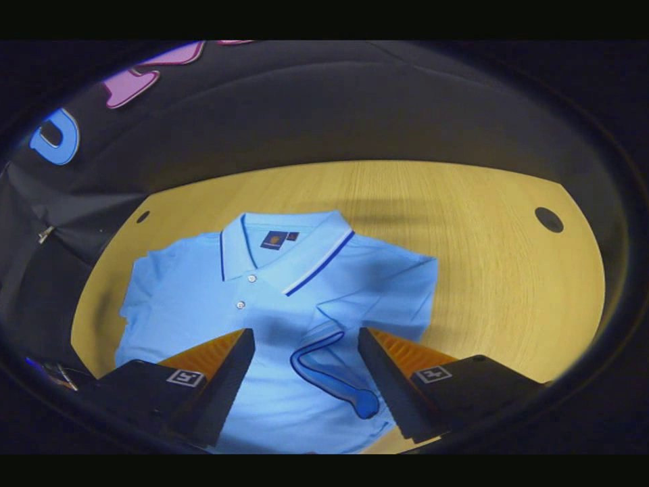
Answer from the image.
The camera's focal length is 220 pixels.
The camera sees point [286, 86] at a depth of 244 mm.
Looking through the camera, point [384, 122] is about 292 mm away.
Given point [280, 326] and point [156, 150], the farther one from the lens is point [156, 150].
Of point [430, 143] and point [259, 186], the one with the larger depth is point [259, 186].
The depth at point [396, 189] is 316 mm.
